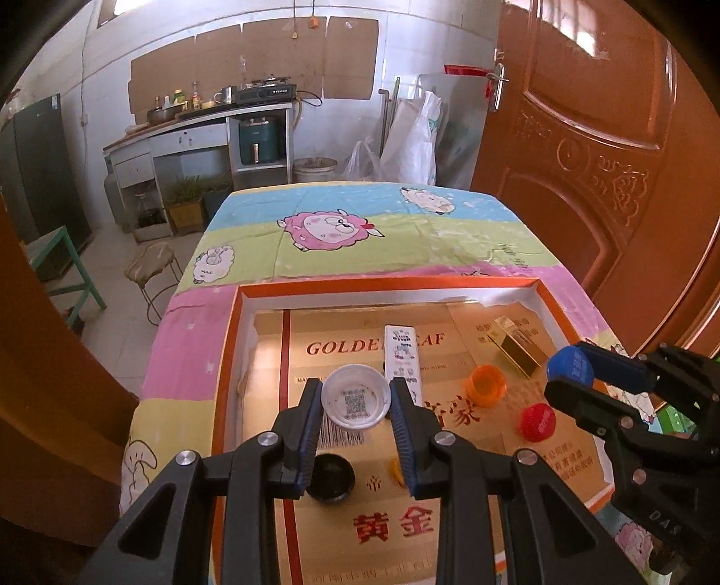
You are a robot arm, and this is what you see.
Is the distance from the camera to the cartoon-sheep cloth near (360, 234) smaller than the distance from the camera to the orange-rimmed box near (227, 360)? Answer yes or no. No.
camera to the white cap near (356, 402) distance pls From the lens, the white cap near (356, 402) is about 11.5 centimetres away.
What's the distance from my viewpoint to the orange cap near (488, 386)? From the viewpoint of this photo, the orange cap near (488, 386) is 18.4 centimetres away.
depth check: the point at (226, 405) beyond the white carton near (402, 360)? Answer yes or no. No.
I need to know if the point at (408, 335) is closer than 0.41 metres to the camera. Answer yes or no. Yes.
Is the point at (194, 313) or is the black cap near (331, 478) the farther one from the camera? Of the point at (194, 313) and the black cap near (331, 478), the more remote from the camera is the point at (194, 313).
